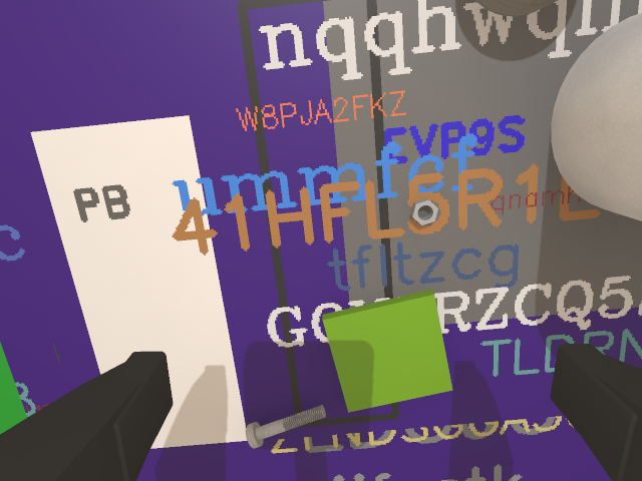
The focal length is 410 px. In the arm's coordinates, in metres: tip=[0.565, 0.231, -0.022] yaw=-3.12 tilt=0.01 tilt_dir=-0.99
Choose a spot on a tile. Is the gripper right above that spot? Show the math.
Tile: at (388, 351)
Where the gripper would land: (345, 274)
Gap right in the image ≈ 0.019 m
Gap up in the image ≈ -0.035 m
Image right, in the arm's axes = (cos(yaw), sin(yaw)) = (cos(-3.12), sin(-3.12)) = (-1.000, -0.022)
Image up, in the arm's axes = (-sin(yaw), cos(yaw)) = (0.022, -1.000)
Move = gap right × image right + gap up × image up = 0.019 × (-1.000, -0.022) + (-0.035) × (0.022, -1.000) = (-0.020, 0.035) m
Goal = tip + move = (0.565, 0.231) + (-0.020, 0.035) = (0.545, 0.266) m
Distance to move = √((-0.020)² + 0.035²) = 0.040 m
Lined up (within 0.02 m)? 0.040 ≥ 0.02, so no
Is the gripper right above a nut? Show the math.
Nut: at (430, 215)
Where the gripper would land: (345, 274)
Gap right in the image ≈ 0.036 m
Gap up in the image ≈ 0.027 m
Image right, in the arm's axes = (cos(yaw), sin(yaw)) = (cos(-3.12), sin(-3.12)) = (-1.000, -0.022)
Image up, in the arm's axes = (-sin(yaw), cos(yaw)) = (0.022, -1.000)
Move = gap right × image right + gap up × image up = 0.036 × (-1.000, -0.022) + 0.027 × (0.022, -1.000) = (-0.035, -0.028) m
Goal = tip + move = (0.565, 0.231) + (-0.035, -0.028) = (0.530, 0.203) m
Distance to move = √((-0.035)² + (-0.028)²) = 0.045 m
Lined up (within 0.02 m)? 0.045 ≥ 0.02, so no
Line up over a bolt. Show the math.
Bolt: at (281, 425)
Where the gripper would land: (345, 274)
Gap right in the image ≈ -0.031 m
Gap up in the image ≈ -0.073 m
Image right, in the arm's axes = (cos(yaw), sin(yaw)) = (cos(-3.12), sin(-3.12)) = (-1.000, -0.022)
Image up, in the arm's axes = (-sin(yaw), cos(yaw)) = (0.022, -1.000)
Move = gap right × image right + gap up × image up = -0.031 × (-1.000, -0.022) + (-0.073) × (0.022, -1.000) = (0.029, 0.074) m
Goal = tip + move = (0.565, 0.231) + (0.029, 0.074) = (0.594, 0.305) m
Distance to move = √(0.029² + 0.074²) = 0.079 m
Lined up already (within 0.02 m)? 0.079 ≥ 0.02, so no
